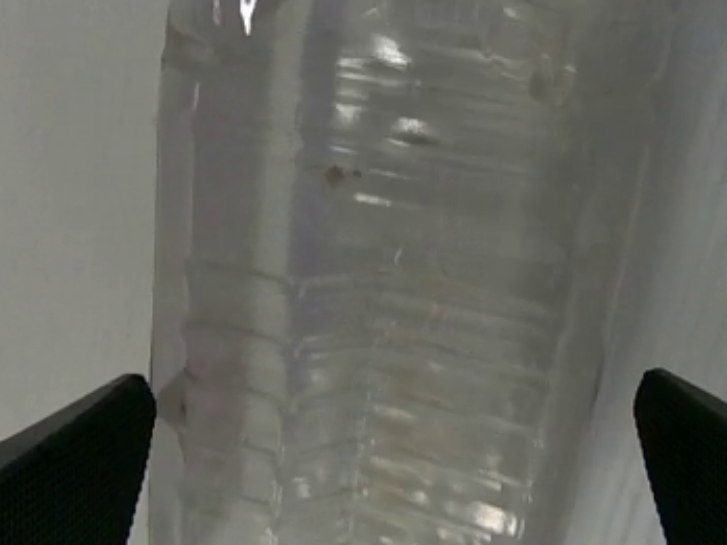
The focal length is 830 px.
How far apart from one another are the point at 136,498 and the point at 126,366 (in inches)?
4.41

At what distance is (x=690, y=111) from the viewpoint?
7.25 inches

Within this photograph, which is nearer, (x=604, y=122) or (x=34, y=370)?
(x=604, y=122)

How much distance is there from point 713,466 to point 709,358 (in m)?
0.097

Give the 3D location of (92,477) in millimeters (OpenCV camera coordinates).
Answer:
(-39, 30, 122)

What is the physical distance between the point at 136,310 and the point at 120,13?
0.269ft

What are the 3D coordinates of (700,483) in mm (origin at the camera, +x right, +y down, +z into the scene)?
(49, 30, 116)

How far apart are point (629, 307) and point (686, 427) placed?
3.28 inches

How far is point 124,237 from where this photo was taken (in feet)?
0.767

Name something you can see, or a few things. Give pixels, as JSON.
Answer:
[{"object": "plain clear bottle", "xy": [387, 282]}]

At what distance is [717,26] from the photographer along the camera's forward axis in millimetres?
178

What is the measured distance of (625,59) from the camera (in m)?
0.180

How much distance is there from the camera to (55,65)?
0.223 m

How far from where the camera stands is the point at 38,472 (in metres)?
0.104

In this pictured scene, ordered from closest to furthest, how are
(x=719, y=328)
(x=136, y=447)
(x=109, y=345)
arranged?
(x=136, y=447) → (x=719, y=328) → (x=109, y=345)

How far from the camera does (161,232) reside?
8.99 inches

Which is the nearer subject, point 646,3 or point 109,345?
point 646,3

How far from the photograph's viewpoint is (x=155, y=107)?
0.219 metres
